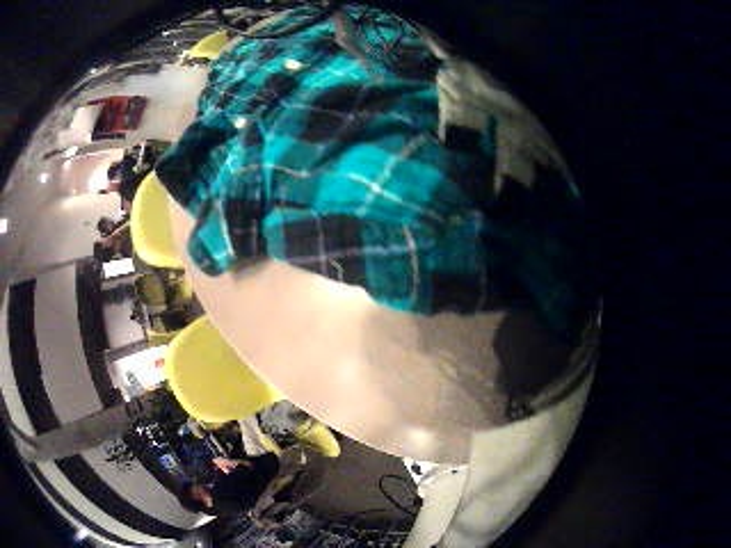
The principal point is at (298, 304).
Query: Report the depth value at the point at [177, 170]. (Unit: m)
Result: 0.125 m
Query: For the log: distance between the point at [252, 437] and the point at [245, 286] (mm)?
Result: 1382 mm
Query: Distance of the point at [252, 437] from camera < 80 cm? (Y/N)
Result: N
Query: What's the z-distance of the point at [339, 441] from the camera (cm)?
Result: 117.2 cm
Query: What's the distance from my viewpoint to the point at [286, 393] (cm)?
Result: 15.2 cm
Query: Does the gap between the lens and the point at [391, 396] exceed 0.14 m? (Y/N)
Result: N
